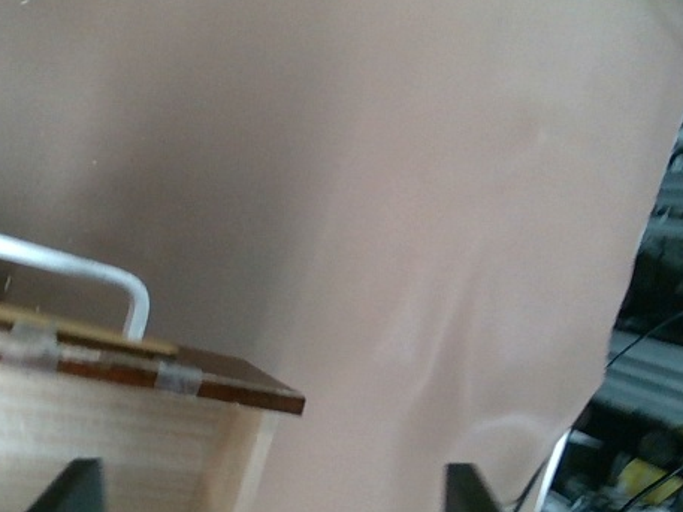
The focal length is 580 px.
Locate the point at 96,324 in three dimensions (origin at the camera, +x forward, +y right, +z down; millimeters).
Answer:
(407, -179, 50)

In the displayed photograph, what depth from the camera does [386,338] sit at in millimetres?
548

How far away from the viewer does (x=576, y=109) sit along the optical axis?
644 mm

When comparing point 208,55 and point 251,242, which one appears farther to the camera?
point 251,242

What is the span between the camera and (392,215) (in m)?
0.535

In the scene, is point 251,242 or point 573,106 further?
point 573,106

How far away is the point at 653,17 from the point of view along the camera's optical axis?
689 millimetres

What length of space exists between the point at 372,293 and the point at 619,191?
35.3 centimetres

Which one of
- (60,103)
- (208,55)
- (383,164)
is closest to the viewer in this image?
(60,103)

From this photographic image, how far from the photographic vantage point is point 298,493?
1.695 feet

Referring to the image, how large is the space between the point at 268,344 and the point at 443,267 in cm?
19.4

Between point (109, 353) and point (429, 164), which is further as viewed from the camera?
point (429, 164)

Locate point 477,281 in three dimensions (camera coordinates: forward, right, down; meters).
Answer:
(0.600, 0.137, 0.027)

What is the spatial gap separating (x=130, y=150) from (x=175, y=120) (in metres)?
0.040

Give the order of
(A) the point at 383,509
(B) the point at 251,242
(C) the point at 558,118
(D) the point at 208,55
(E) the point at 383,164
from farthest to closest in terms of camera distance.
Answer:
(C) the point at 558,118 → (A) the point at 383,509 → (E) the point at 383,164 → (B) the point at 251,242 → (D) the point at 208,55

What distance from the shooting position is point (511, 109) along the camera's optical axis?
1.954 feet

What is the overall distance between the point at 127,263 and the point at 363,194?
8.30 inches

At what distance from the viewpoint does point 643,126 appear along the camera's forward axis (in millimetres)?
707

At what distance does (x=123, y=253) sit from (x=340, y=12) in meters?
0.260

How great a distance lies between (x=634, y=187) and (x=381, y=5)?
39.7 centimetres

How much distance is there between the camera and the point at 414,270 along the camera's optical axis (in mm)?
556

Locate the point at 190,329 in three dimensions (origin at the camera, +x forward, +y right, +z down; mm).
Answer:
(446, -119, 58)

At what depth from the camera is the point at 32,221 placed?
378 millimetres
